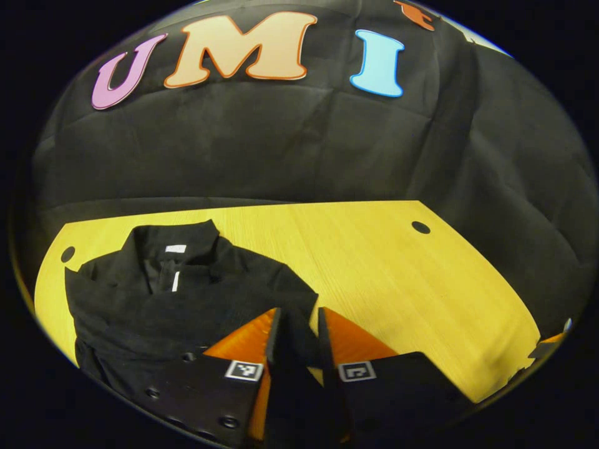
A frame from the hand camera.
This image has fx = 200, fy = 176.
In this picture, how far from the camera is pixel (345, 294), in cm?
The camera is 24 centimetres from pixel (345, 294).
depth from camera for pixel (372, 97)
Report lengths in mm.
Depth: 358 millimetres.
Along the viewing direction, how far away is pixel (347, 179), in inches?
About 20 inches from the camera.
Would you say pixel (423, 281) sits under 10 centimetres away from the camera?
no
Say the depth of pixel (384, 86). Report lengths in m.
Approximately 0.33 metres.
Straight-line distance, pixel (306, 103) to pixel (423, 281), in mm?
approx 483 millimetres
